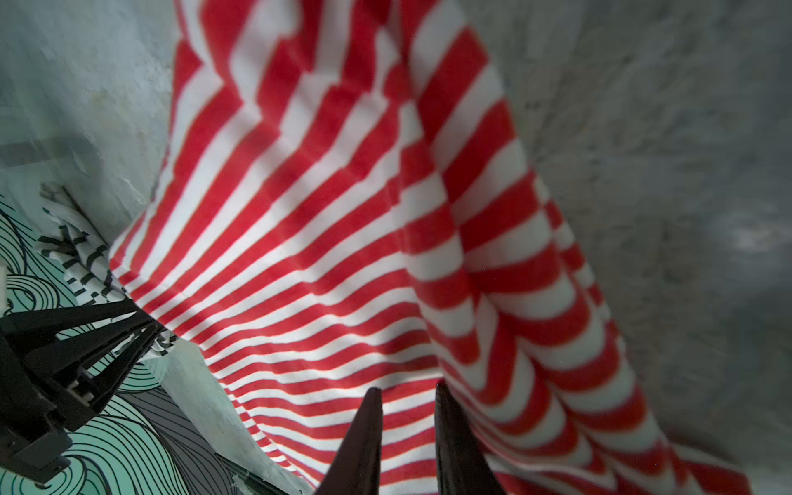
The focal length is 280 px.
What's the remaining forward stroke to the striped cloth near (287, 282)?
2.2cm
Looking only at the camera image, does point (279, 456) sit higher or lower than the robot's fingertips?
Lower
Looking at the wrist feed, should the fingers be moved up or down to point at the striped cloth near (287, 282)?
Up
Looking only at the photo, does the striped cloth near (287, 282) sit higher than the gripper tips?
Yes
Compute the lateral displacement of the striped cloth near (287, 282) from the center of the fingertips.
Left: 4.2cm
